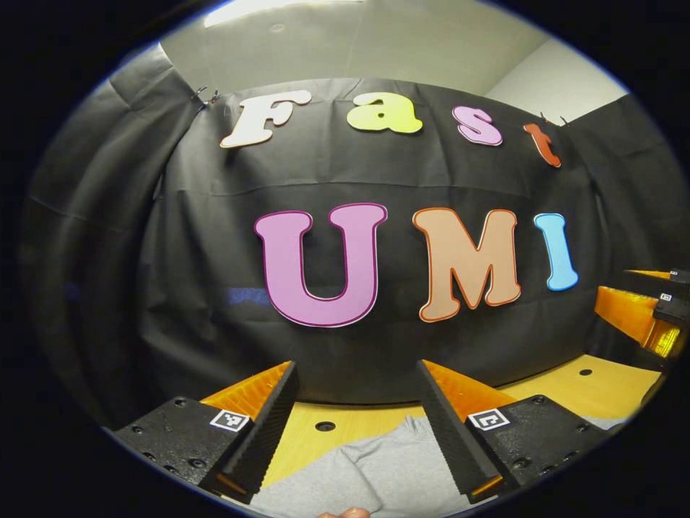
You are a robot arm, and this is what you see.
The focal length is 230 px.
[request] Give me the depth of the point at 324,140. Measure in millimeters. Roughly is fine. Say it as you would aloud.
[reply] Six hundred one millimetres.
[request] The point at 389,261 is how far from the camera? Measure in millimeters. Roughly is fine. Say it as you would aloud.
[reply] Five hundred twenty-six millimetres.
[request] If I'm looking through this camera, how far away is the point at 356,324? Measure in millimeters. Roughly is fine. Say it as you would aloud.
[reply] Five hundred sixteen millimetres.
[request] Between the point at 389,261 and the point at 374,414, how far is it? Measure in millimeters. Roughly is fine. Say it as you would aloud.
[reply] Four hundred eighty-two millimetres.
